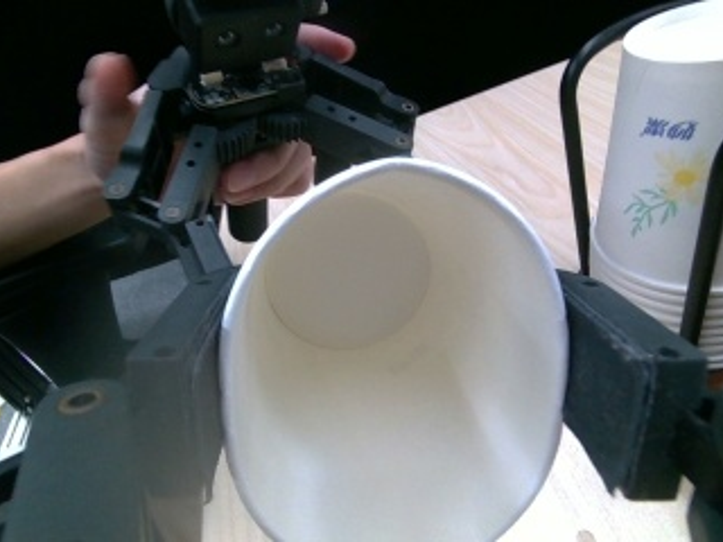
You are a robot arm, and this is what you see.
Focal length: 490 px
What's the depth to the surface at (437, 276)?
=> Approximately 145 mm
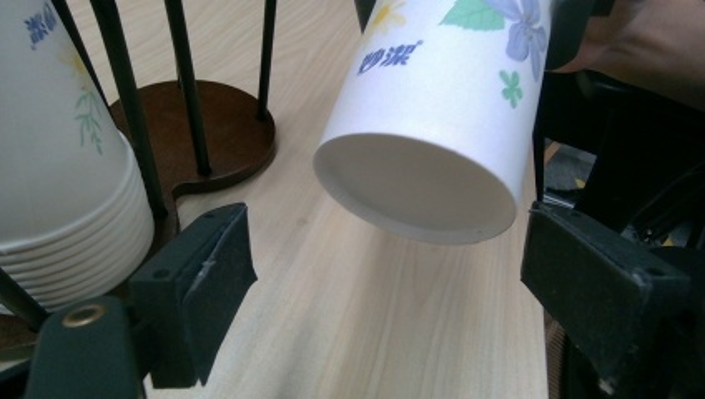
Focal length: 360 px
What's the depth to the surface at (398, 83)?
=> Approximately 79 mm
